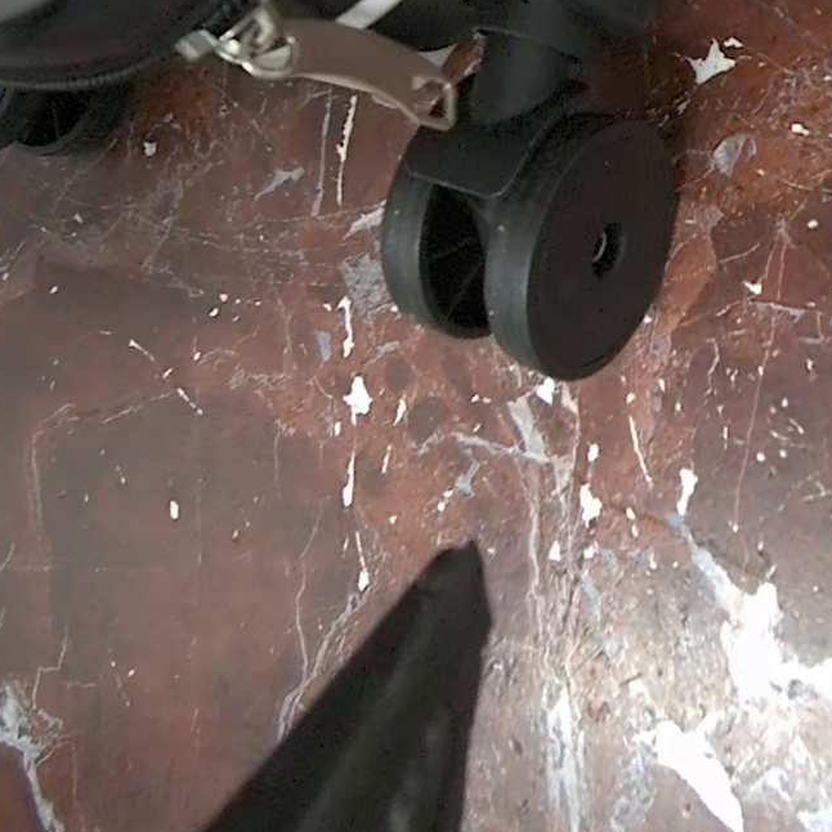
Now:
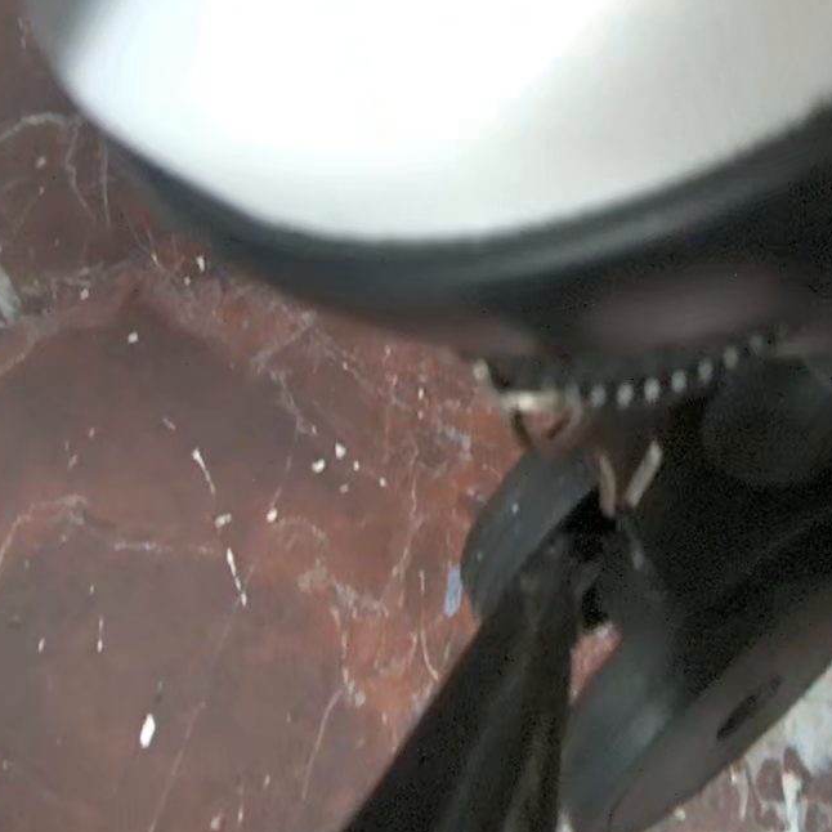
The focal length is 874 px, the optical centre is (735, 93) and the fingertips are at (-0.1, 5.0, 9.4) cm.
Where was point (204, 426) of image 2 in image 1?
[129, 323]
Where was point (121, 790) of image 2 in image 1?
[173, 547]
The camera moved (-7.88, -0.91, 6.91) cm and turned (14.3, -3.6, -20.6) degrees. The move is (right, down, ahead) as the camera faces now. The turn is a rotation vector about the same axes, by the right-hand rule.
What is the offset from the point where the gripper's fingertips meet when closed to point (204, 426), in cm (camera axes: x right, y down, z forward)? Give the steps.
Match in image 1: (129, 323)
Lens distortion: small, but non-square pixels can throw off triangulation
Estimated depth ≈ 22.9 cm
Right of the camera ≈ -13.9 cm
Down from the camera ≈ 8.2 cm
Offset = (right, down, depth) - fingertips = (-13.9, 8.2, 22.9) - (-0.1, 5.0, 9.4) = (-13.8, 3.2, 13.5) cm
Would the fingertips close on that exact spot? no
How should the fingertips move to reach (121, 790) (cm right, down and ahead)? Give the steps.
Match in image 1: (173, 547)
Lens distortion: small
Without the rotation = (173, 547) rotated by (-14.3, 3.6, 20.6) degrees = (1, 575)
Parallax in y = 575 - 790 = -215 px
Pixels from centre = 575 - 93 = 482 px
Depth = (focal length * move down - pixels from centre * move ahead) / parallax = (874 * (-0.91) - 482 * 6.91) / (-215) = (-795.34 - 3330.62) / (-215) = -4125.96 / (-215) = 19.2 cm
Right of the camera ≈ -13.5 cm
Down from the camera ≈ 14.4 cm
Offset = (right, down, depth) - fingertips = (-13.5, 14.4, 19.2) - (-0.1, 5.0, 9.4) = (-13.4, 9.4, 9.8) cm
Would the fingertips close on that exact spot? no
